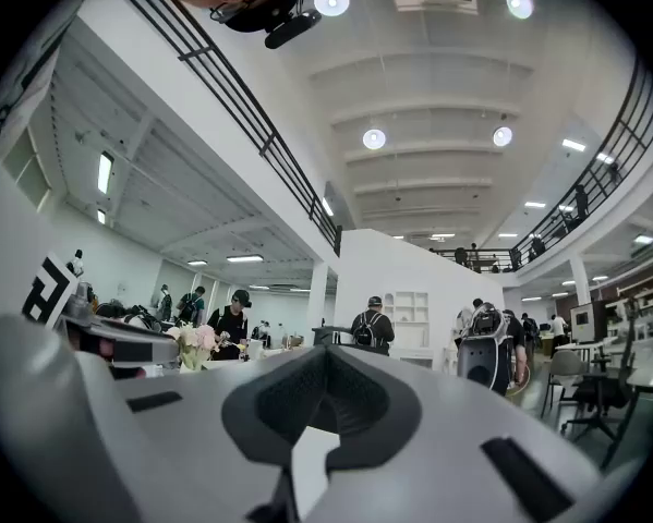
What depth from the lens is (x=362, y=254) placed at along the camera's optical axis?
4.467m

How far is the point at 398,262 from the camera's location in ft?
13.060

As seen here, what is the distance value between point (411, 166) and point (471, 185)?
2.813 meters

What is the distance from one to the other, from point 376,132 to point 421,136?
2.358m

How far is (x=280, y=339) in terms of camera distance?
7.104m

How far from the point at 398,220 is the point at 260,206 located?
7.867m

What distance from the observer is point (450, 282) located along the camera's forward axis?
11.123ft

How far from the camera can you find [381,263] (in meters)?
4.144

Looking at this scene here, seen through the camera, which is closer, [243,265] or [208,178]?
[208,178]

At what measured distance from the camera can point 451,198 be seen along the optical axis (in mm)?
6080

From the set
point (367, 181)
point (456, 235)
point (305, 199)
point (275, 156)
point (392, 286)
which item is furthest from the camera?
point (456, 235)

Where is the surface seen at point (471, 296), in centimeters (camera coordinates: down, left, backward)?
(83.7, -348.7, -315.6)

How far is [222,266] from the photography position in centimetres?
580.0

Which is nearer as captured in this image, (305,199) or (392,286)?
(305,199)

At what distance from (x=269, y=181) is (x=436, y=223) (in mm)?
8909

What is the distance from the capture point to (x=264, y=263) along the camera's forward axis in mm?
4969

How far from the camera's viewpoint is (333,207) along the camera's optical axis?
652.0cm

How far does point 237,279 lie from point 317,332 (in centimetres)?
628.3

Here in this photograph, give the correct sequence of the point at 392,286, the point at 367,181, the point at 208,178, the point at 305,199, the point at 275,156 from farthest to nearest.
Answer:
the point at 367,181
the point at 392,286
the point at 305,199
the point at 275,156
the point at 208,178

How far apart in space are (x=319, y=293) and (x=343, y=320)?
1104 mm

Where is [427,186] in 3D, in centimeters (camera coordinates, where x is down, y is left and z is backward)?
(-311.7, -419.6, -588.7)

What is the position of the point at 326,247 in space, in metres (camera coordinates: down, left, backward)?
(-0.322, 0.000, -3.857)

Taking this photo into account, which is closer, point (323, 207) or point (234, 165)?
point (234, 165)
